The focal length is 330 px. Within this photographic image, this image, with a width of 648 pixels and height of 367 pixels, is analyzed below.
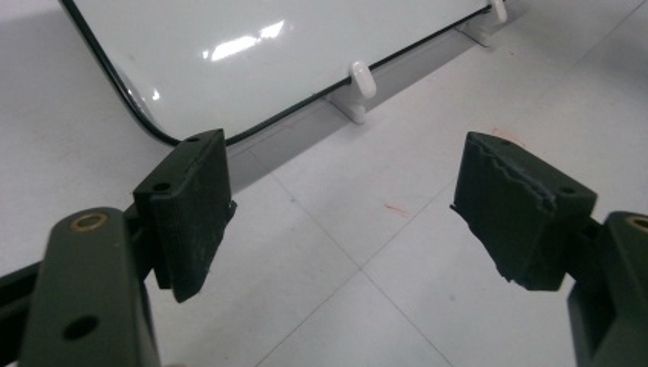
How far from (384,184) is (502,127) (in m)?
0.115

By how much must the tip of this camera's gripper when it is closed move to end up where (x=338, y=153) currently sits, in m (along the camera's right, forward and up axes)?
(0.004, 0.096, 0.014)

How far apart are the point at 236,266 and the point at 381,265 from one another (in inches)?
2.80

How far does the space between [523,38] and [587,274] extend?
0.331 metres

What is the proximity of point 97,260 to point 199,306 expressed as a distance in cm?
9.0

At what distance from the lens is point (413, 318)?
155 millimetres

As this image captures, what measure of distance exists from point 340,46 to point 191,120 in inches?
3.77

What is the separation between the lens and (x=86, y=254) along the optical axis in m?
0.063

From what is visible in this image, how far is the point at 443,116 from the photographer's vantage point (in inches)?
9.42

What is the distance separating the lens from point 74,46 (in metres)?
0.217

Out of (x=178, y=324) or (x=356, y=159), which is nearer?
(x=178, y=324)

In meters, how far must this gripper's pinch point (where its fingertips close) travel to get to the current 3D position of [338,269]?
0.072

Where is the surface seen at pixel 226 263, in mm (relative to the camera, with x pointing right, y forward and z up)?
(-46, 155, -37)

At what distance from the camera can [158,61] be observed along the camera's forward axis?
5.49 inches

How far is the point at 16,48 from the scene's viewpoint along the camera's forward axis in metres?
0.207

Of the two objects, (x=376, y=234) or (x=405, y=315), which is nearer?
(x=405, y=315)

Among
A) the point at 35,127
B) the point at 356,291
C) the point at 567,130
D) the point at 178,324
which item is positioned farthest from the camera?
the point at 567,130

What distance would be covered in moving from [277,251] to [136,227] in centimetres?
9.0

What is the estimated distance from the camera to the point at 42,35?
217mm

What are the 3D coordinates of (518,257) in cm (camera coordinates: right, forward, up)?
(4.8, 8.1, -1.8)

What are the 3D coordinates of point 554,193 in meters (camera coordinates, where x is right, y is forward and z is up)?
(0.050, 0.071, -0.002)

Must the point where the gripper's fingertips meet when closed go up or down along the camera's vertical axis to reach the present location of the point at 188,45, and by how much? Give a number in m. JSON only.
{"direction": "up", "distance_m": 0.057}

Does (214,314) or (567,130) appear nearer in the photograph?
(214,314)

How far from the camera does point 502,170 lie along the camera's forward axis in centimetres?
8.5

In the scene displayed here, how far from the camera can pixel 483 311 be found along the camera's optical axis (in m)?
0.163

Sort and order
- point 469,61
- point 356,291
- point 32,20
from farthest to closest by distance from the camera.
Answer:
1. point 469,61
2. point 32,20
3. point 356,291

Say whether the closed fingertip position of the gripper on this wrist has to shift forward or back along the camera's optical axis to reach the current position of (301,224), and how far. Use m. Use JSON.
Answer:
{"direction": "forward", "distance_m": 0.065}
